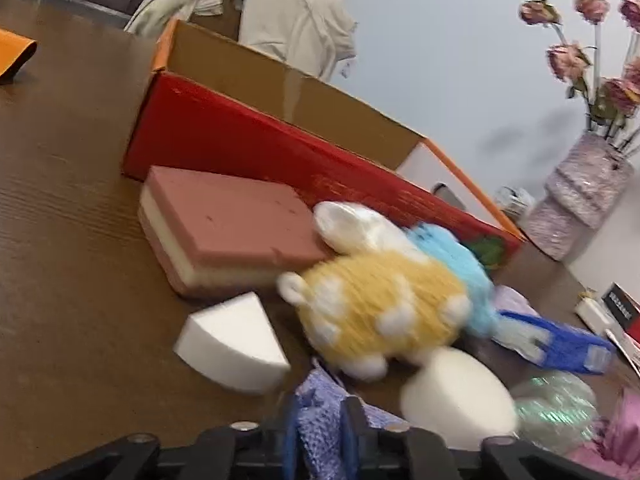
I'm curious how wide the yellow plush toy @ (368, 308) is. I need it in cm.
5.2 cm

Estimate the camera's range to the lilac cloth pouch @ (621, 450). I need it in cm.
24.7 cm

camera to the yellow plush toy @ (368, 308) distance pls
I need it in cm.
21.9 cm

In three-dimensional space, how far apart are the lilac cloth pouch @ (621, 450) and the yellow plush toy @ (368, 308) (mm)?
194 mm

